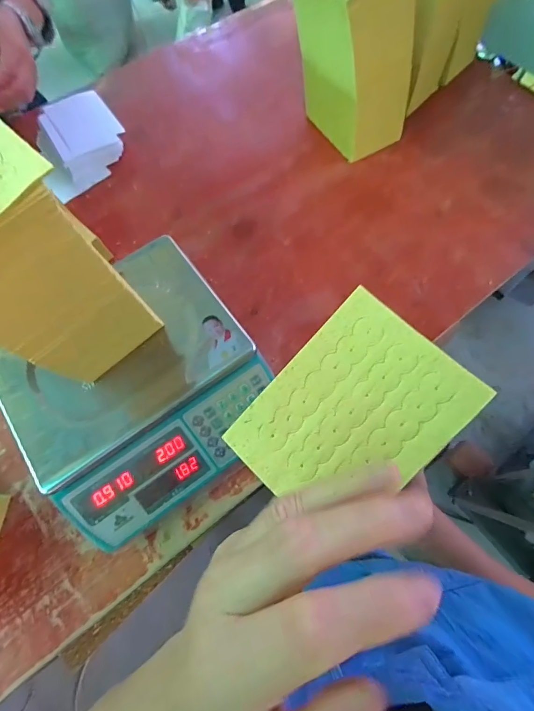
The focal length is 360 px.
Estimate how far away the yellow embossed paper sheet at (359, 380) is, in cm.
26.5
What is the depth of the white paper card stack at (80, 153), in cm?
70.4
